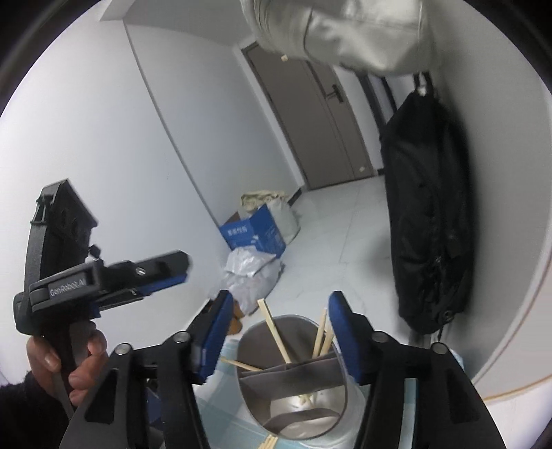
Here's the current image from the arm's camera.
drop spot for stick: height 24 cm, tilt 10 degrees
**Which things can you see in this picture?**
There is a door, a black bag hanging on the right, a blue box, some plastic bags, a grey container with wooden sticks in it, a hand, and black and blue gripper parts.

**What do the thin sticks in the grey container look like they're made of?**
They look like they're made of wood.

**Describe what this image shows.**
A wide-angle view from a gripper looks over a grey container holding wooden sticks, with a white-floored passage behind it leading to a closed door and a hand holding a black device on the left.

**Give me the depth of the grey-brown door at column 310, row 113. Measure in metres. A rough figure will do.**
2.0

**distance from the grey-brown door at column 310, row 113 to the spot at column 424, row 265? Measure in metres. A rough figure will do.**
2.2

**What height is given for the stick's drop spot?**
The height given is 24 cm.

